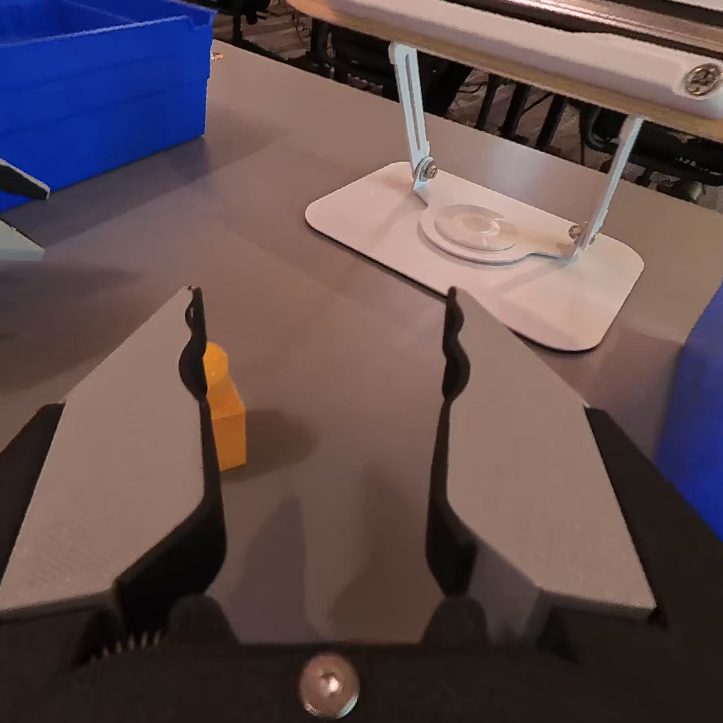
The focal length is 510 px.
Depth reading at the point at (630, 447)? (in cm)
8.7 cm.
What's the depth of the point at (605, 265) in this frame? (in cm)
38.5 cm.
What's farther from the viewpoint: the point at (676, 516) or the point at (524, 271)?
The point at (524, 271).
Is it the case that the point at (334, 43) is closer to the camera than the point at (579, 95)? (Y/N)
N.
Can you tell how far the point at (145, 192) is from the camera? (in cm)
37.6 cm.
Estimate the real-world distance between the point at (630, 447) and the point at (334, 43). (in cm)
240.1 cm.
